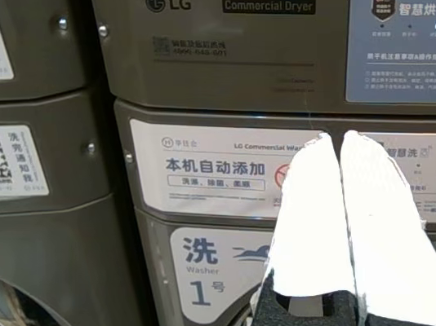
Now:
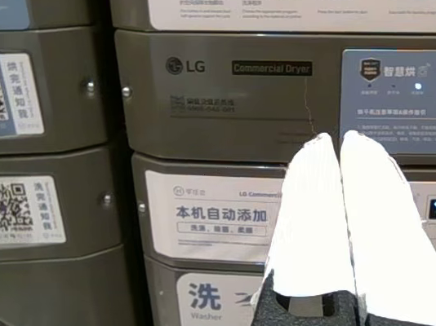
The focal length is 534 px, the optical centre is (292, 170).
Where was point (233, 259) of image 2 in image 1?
[230, 214]
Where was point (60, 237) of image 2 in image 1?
[43, 189]
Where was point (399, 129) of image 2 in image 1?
[414, 76]
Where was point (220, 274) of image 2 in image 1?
[216, 228]
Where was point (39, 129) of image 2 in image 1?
[8, 74]
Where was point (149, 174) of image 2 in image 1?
[134, 123]
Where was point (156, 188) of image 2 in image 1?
[142, 139]
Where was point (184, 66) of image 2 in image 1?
[166, 2]
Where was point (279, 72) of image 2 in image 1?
[277, 9]
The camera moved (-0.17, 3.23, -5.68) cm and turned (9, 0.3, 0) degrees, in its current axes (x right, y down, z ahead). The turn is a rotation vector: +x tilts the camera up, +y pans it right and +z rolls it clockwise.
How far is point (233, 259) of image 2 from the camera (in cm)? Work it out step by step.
Same point in image 1: (230, 214)
Lens distortion: small
With the camera's turn undone = (230, 214) rotated by (-9, -0.3, 0) degrees = (226, 300)
Shift in y = 300 − 259 = 41 px
Pixels from centre = 300 − 170 = 130 px
Depth = (focal length × move down − pixels from centre × move ahead) / shift = (534 × 3.23 − 130 × (-5.68)) / 41 = (1724.82 − (-738.4)) / 41 = 2463.22 / 41 = 60.1 cm
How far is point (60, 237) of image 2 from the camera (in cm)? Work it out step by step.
Same point in image 1: (43, 189)
Lens distortion: small
With the camera's turn undone = (43, 189) rotated by (-9, -0.3, 0) degrees = (35, 274)
Shift in y = 274 − 237 = 37 px
Pixels from centre = 274 − 170 = 104 px
Depth = (focal length × move down − pixels from centre × move ahead) / shift = (534 × 3.23 − 104 × (-5.68)) / 37 = (1724.82 − (-590.72)) / 37 = 2315.54 / 37 = 62.6 cm
